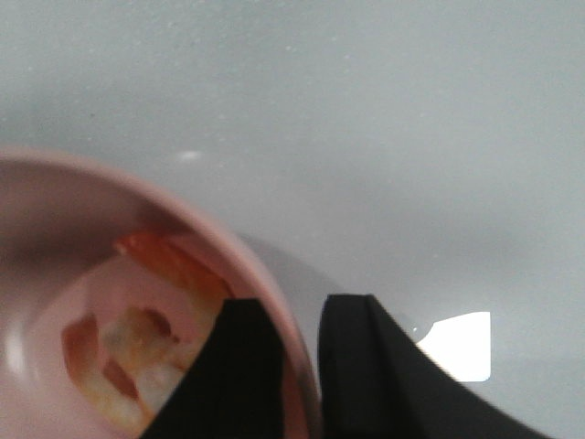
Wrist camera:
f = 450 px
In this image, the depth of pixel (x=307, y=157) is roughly 0.135 meters.
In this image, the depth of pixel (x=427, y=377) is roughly 0.077 meters.
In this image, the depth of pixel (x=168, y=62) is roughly 0.136 meters.
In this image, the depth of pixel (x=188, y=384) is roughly 0.079 meters.
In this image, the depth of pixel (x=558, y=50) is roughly 0.123 meters.
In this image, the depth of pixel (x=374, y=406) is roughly 0.075 meters.
